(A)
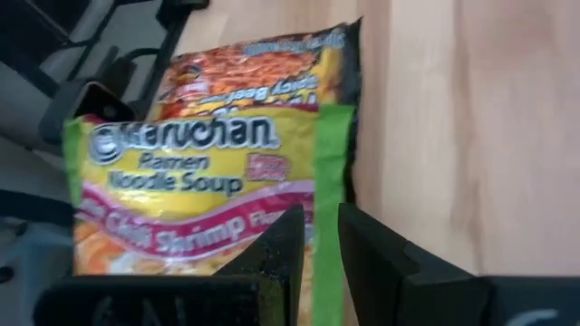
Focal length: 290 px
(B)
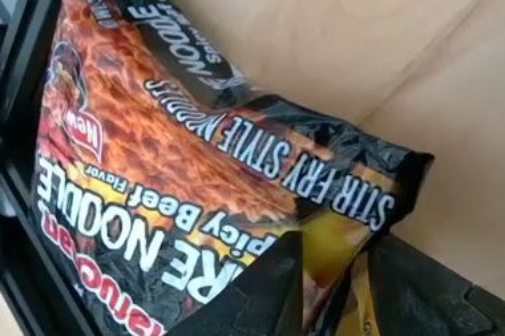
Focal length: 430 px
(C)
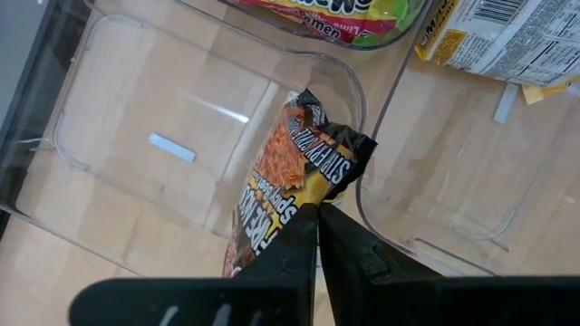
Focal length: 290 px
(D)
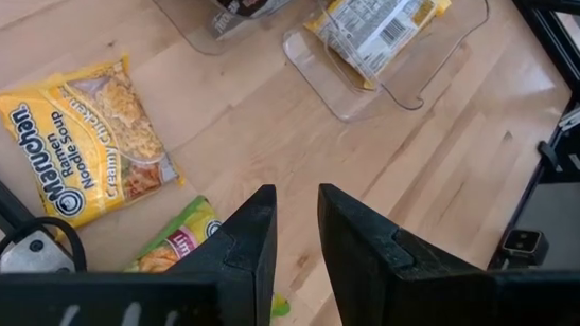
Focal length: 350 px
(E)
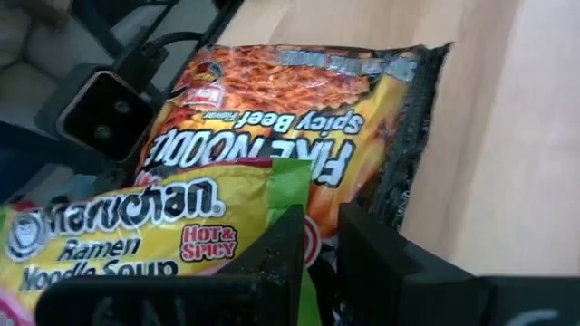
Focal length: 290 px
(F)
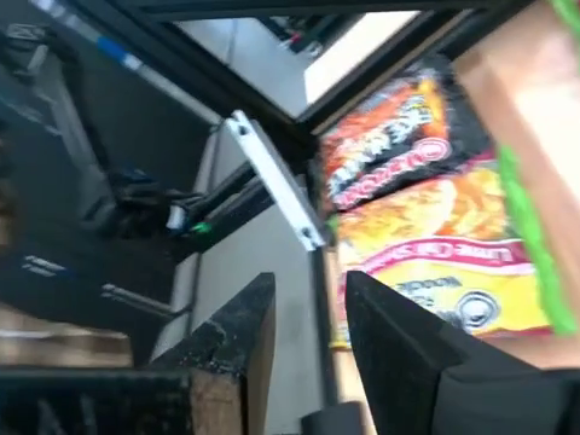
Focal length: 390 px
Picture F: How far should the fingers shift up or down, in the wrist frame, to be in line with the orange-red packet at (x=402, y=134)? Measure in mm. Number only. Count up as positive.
12
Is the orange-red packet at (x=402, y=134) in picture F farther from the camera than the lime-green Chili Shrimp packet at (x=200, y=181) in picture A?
yep
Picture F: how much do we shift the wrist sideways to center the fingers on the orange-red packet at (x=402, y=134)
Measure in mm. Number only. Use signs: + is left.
-92
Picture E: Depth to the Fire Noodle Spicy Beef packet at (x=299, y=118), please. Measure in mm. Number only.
117
